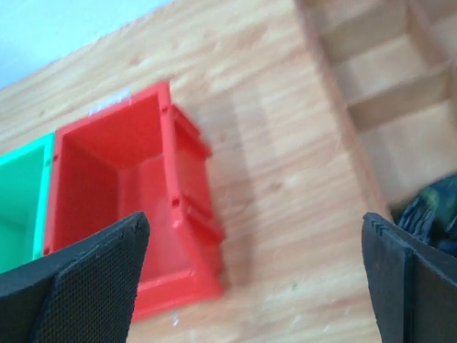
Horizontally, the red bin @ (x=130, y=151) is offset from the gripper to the left.
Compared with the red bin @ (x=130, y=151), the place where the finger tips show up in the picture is lower.
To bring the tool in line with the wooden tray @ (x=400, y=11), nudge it right.
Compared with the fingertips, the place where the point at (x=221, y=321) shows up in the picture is lower.
